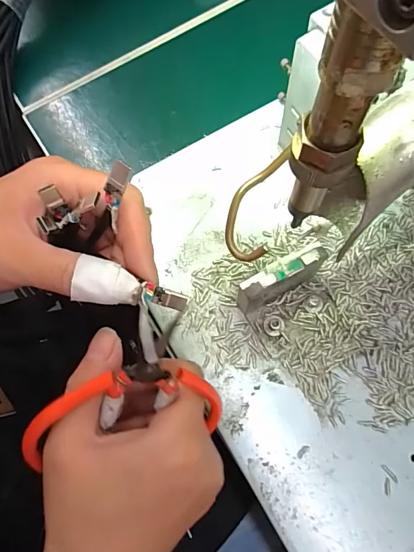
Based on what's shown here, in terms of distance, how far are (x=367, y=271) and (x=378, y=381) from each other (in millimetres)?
67

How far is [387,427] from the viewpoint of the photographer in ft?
0.725

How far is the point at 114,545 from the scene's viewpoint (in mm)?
172

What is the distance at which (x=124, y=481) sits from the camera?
167mm

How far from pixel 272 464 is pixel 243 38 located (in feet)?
1.069

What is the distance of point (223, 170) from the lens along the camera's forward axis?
277 mm

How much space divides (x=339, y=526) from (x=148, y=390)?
122 millimetres

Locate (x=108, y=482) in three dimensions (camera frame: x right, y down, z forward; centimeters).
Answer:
(-4.1, 8.6, 16.6)

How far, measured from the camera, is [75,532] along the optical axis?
167mm

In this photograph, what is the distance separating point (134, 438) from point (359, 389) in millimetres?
130

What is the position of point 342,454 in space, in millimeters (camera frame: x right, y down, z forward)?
(74, 97, 218)

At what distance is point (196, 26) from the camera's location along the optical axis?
13.31 inches

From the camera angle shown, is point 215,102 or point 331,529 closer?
point 331,529

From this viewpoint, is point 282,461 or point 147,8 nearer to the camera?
point 282,461

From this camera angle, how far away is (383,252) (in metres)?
0.252

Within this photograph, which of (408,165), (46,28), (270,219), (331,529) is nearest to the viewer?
(408,165)

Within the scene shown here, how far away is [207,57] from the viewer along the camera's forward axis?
33.5 centimetres

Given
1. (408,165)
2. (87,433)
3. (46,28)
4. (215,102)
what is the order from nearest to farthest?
(408,165)
(87,433)
(215,102)
(46,28)

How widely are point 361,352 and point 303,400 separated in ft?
0.145

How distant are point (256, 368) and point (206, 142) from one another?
15.9 centimetres

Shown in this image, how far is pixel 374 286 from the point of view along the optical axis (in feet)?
0.806

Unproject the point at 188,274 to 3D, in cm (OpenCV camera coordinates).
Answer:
(-1.2, -0.1, 25.4)
